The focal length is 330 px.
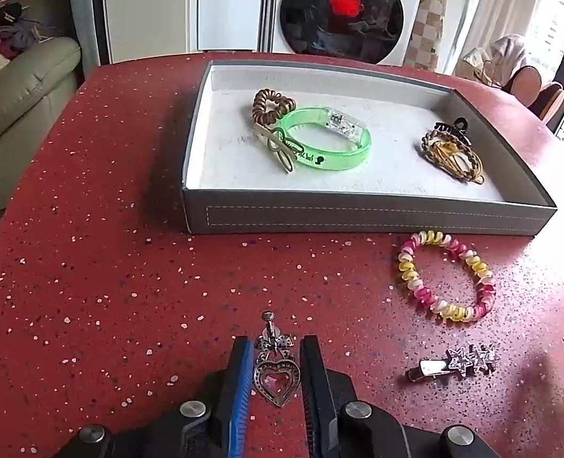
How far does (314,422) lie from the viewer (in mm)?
71

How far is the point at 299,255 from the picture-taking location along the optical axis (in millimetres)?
193

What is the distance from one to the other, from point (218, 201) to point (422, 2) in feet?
4.806

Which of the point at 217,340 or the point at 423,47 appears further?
the point at 423,47

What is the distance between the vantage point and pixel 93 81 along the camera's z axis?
356 mm

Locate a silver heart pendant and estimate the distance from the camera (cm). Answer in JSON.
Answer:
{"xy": [274, 378], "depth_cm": 11.9}

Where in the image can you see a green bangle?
(328,147)

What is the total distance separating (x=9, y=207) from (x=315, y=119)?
270 millimetres

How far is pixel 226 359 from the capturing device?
14.6 centimetres

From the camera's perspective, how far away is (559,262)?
21.8cm

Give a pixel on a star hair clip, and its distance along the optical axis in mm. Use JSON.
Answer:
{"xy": [457, 362], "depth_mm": 144}

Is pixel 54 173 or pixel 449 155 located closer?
pixel 54 173

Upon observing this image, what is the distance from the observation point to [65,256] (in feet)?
0.580

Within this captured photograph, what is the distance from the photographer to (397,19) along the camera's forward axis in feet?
3.606

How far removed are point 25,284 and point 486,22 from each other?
1.523 m

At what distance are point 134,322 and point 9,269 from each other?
0.354 feet

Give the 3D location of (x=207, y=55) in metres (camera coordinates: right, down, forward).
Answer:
(-0.103, -0.247, 0.416)

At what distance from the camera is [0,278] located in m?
0.159

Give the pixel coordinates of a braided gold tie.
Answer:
[451,157]

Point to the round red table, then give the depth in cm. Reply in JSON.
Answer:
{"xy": [86, 297], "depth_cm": 16.0}

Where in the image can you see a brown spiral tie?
[271,106]

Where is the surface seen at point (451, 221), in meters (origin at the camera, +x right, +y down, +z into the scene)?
(0.116, -0.007, 0.206)
